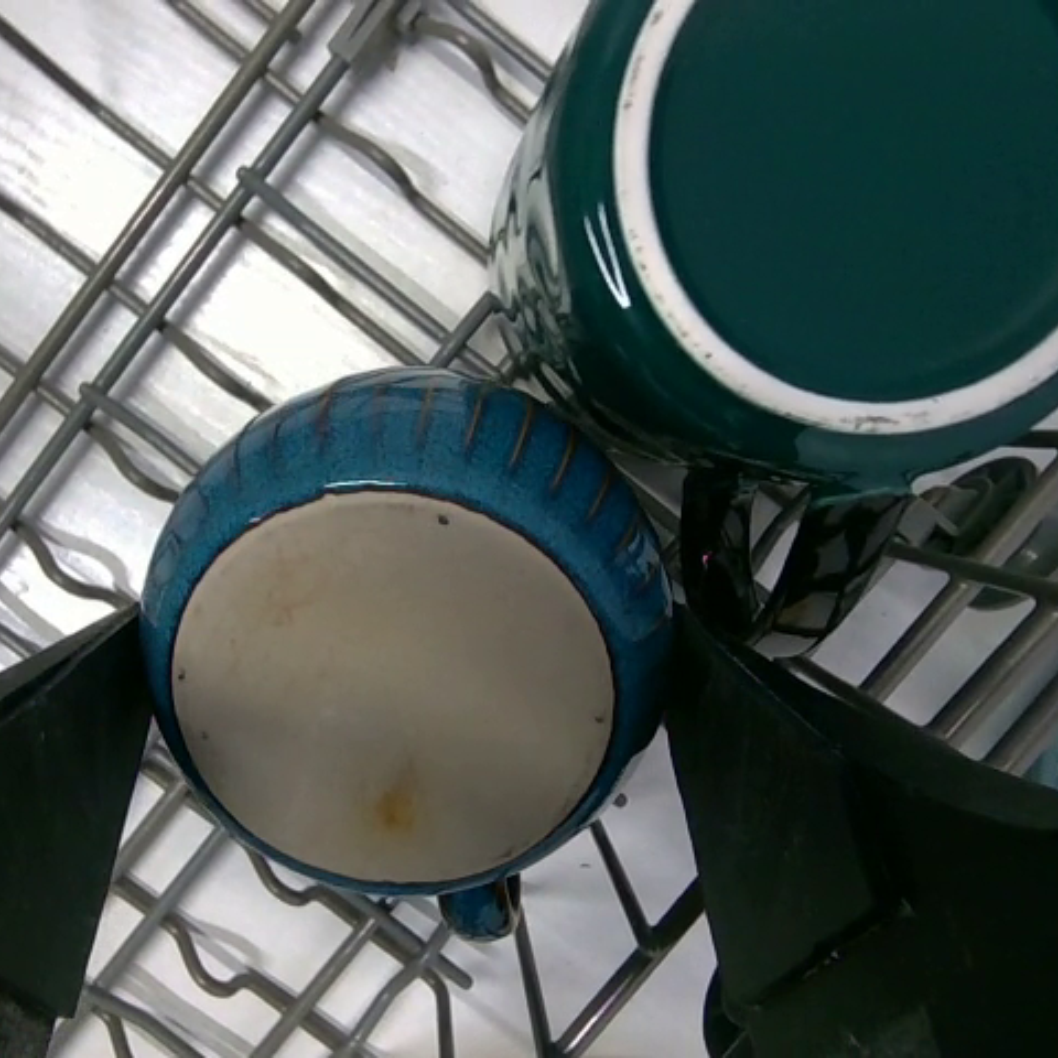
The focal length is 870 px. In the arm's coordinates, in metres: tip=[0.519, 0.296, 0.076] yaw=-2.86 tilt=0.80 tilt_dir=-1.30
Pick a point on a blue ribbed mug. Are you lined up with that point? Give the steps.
Blue ribbed mug: pixel (408, 594)
Where the gripper would land if lowered straight down: (407, 631)
Error right in the image ≈ 0.001 m
Error up in the image ≈ 0.012 m
Image right, in the arm's axes = (cos(yaw), sin(yaw)) = (cos(-2.86), sin(-2.86)) = (-0.961, -0.278)
Image up, in the arm's axes = (-sin(yaw), cos(yaw)) = (0.278, -0.961)
Move = error right · image right + error up · image up = 0.001 · (-0.961, -0.278) + 0.012 · (0.278, -0.961) = (0.002, -0.012) m
Target = tip + move = (0.519, 0.296) + (0.002, -0.012) = (0.521, 0.284) m
Distance to move = √(0.002² + (-0.012)²) = 0.012 m
Lined up (within 0.02 m)? 0.012 < 0.02, so yes
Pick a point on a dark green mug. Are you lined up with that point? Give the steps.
Dark green mug: pixel (810, 247)
Where the gripper would land if lowered straight down: (407, 631)
Error right in the image ≈ 0.050 m
Error up in the image ≈ 0.055 m
Image right, in the arm's axes = (cos(yaw), sin(yaw)) = (cos(-2.86), sin(-2.86)) = (-0.961, -0.278)
Image up, in the arm's axes = (-sin(yaw), cos(yaw)) = (0.278, -0.961)
Move = error right · image right + error up · image up = 0.050 · (-0.961, -0.278) + 0.055 · (0.278, -0.961) = (-0.033, -0.067) m
Target = tip + move = (0.519, 0.296) + (-0.033, -0.067) = (0.486, 0.229) m
Distance to move = √((-0.033)² + (-0.067)²) = 0.075 m
Lined up (within 0.02 m)? 0.075 ≥ 0.02, so no
